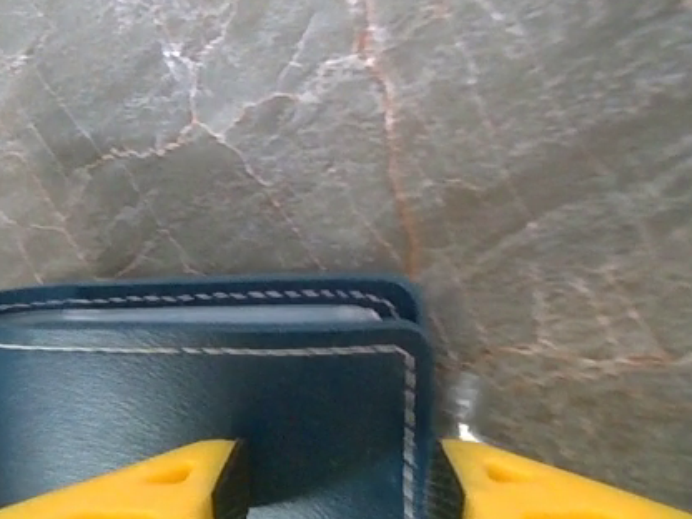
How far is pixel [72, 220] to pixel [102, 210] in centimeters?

0.9 centimetres

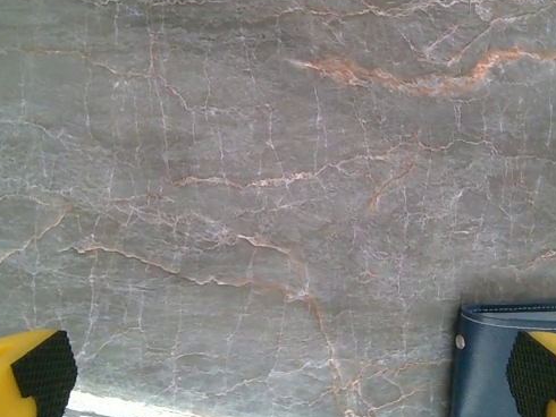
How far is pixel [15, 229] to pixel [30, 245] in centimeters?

0.8 centimetres

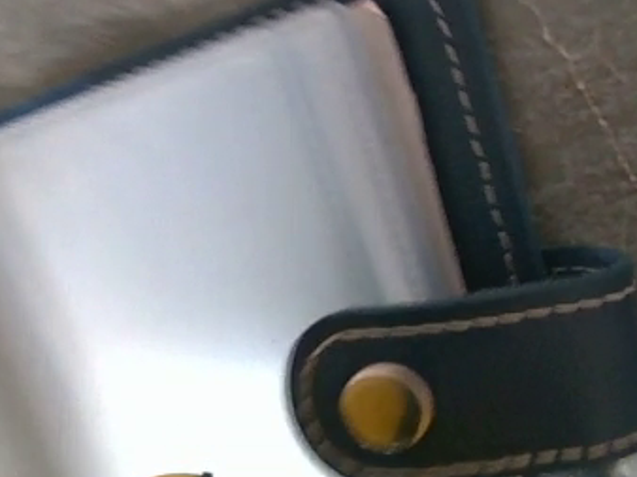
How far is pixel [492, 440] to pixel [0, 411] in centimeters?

11.4 centimetres

